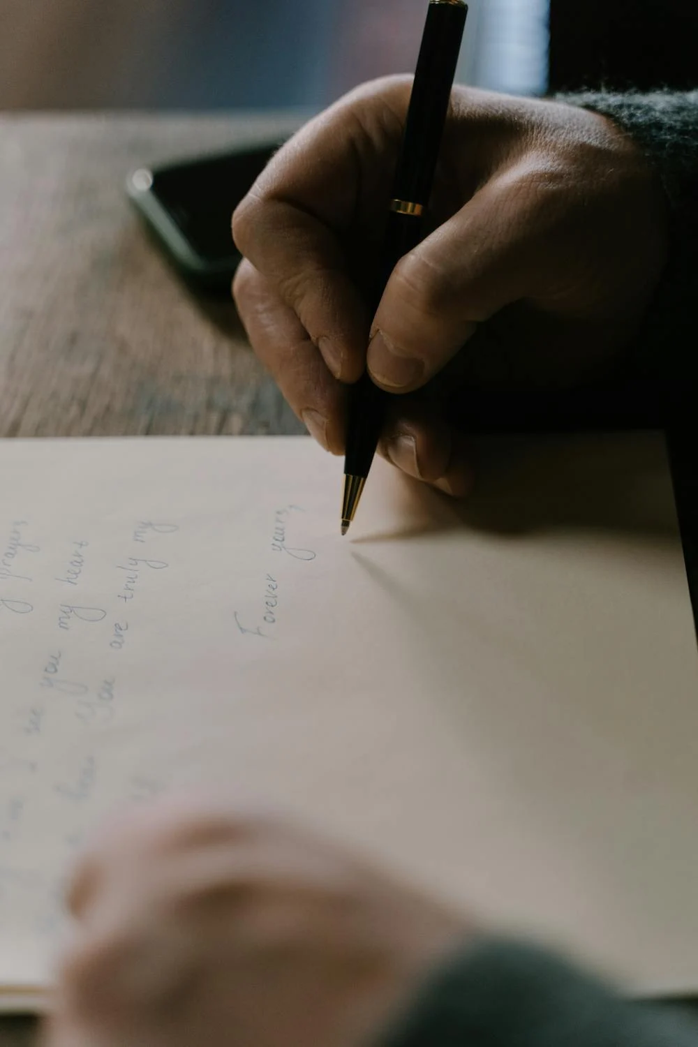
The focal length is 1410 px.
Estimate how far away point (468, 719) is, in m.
0.284
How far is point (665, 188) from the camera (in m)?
0.328
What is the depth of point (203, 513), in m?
0.328
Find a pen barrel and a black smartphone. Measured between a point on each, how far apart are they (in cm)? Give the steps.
Pen barrel: pixel (365, 389), depth ≈ 33.1 cm
Black smartphone: pixel (199, 209), depth ≈ 40.7 cm
Gap across the image ≈ 7.5 cm
Depth gap = 40.7 − 33.1 = 7.6 cm
Distance = √(gap across the image² + depth gap²) = √(7.5² + 7.6²) = 10.7 cm
